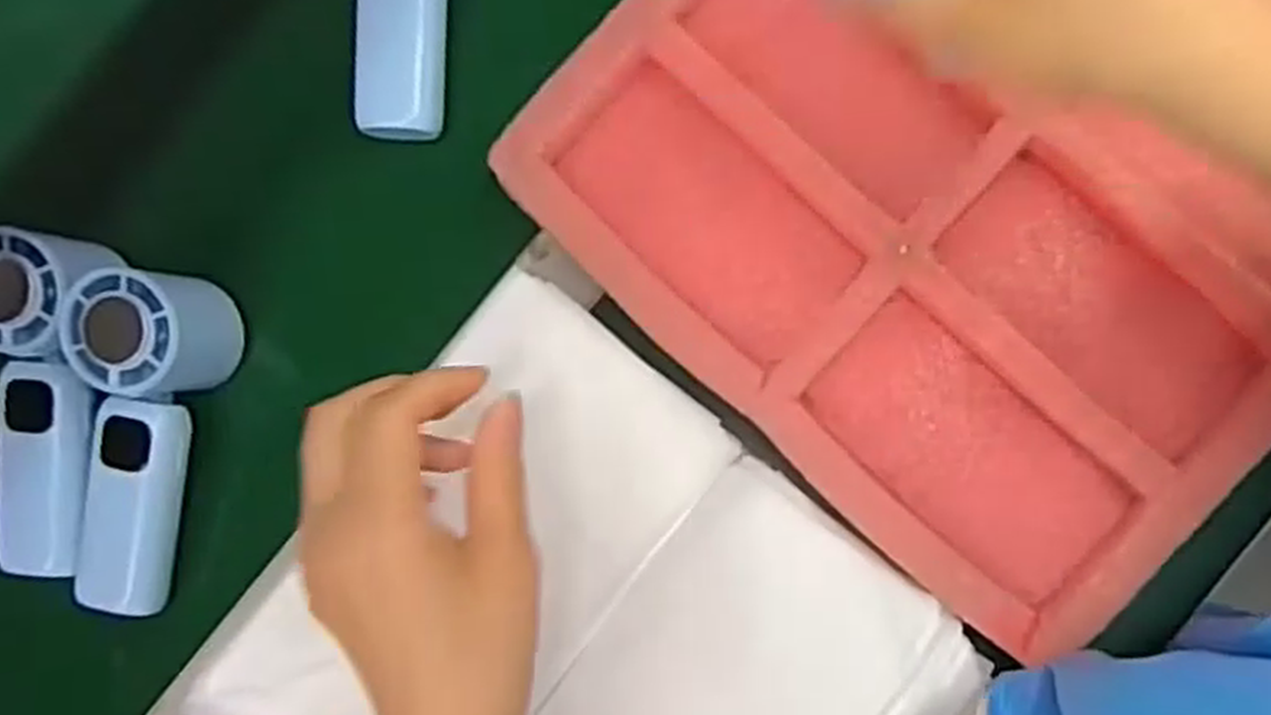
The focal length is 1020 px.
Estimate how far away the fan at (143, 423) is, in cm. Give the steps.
Edge pixels: (147, 270), (147, 617)
True span ≈ 16.2 cm
Apparent span = 617 − 270 = 347 px
Distance = focal length × true span ÷ apparent span = 1020 × 16.2 ÷ 347 = 47.6 cm
